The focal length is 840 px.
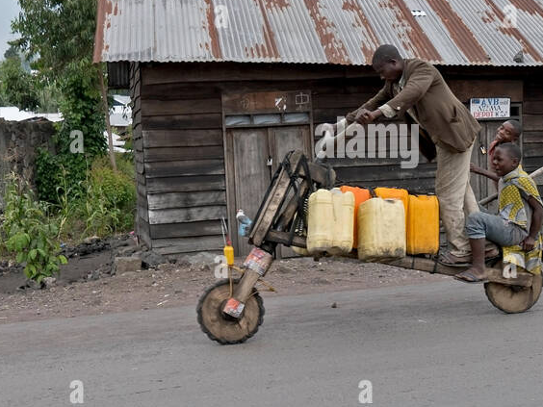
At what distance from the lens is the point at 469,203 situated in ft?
22.6

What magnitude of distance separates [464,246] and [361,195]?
3.25 ft

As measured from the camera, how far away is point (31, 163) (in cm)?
2127

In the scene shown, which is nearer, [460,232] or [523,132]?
[460,232]

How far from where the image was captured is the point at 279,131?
1223cm

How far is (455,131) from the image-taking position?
6.52 meters

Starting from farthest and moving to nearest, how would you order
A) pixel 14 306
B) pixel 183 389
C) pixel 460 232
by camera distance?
pixel 14 306 → pixel 460 232 → pixel 183 389

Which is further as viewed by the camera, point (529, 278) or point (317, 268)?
point (317, 268)

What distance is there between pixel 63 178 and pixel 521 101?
12.4 metres

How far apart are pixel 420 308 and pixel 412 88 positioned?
2.06 meters

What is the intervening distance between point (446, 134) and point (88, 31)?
1968cm

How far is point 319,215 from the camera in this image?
614cm

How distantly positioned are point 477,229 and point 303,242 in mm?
1394

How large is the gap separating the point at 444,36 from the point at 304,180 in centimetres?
700

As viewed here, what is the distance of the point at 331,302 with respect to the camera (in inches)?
318

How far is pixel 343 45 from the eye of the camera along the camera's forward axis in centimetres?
1202

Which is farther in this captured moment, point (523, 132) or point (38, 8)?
point (38, 8)

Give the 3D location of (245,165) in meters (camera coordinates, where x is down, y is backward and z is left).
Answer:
(-0.55, -12.13, 0.35)

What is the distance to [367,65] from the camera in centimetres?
1184

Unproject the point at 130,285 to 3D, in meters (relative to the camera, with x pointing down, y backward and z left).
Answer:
(0.98, -10.42, 1.68)

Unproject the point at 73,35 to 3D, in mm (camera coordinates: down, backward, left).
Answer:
(-4830, -24882, 5617)

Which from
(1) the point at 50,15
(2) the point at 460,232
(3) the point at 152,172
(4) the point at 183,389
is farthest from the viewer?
(1) the point at 50,15

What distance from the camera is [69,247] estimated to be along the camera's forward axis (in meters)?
15.7
